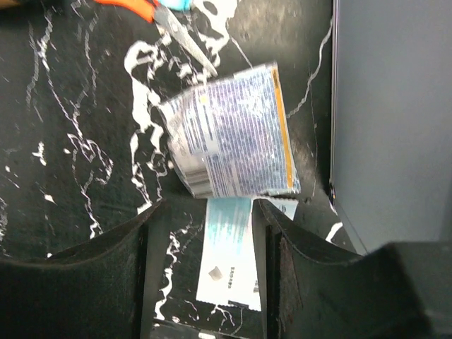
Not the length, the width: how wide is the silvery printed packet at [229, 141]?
about 7.0cm
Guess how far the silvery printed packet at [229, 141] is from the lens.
about 16.0cm
